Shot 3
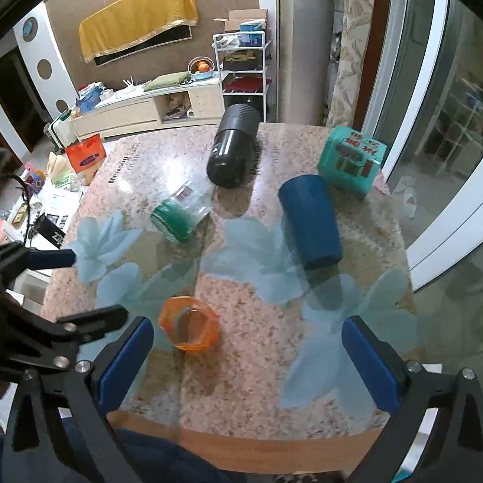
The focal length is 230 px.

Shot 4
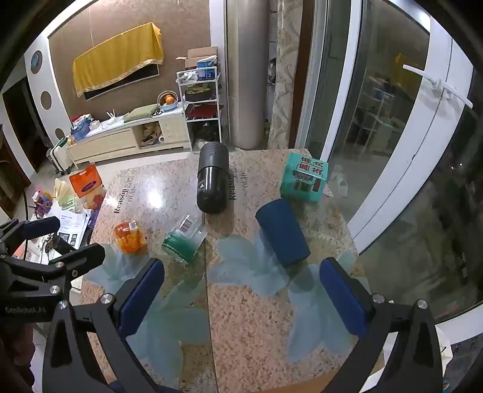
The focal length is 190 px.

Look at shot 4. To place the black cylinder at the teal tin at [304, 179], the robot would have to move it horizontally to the right in the image.
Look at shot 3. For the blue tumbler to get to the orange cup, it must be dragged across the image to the left.
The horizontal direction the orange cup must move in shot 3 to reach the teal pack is right.
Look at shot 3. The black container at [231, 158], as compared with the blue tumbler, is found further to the left in the image.
